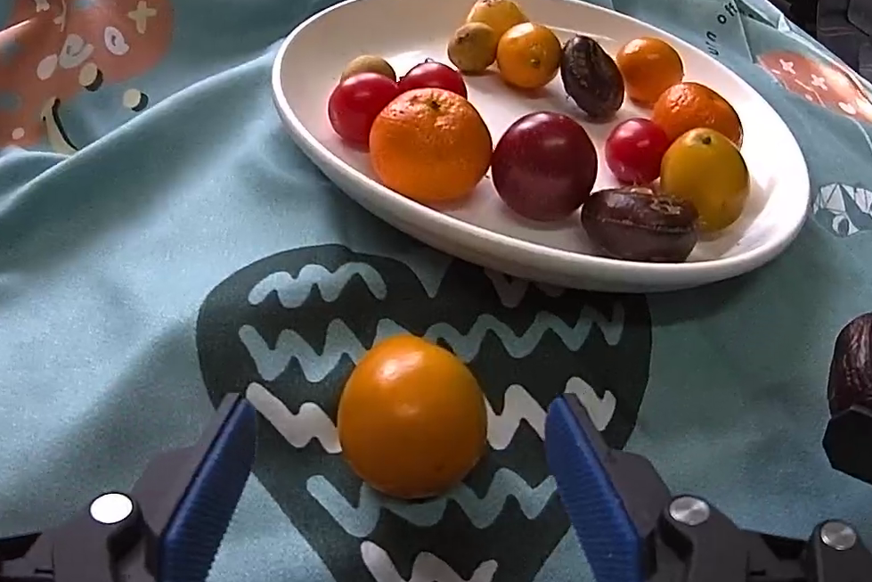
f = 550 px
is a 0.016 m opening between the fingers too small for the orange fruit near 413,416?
Yes.
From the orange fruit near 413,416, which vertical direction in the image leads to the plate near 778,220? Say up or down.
Up.
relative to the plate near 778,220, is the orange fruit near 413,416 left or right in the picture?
Left.
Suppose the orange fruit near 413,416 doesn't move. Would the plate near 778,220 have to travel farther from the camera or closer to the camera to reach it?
Closer.
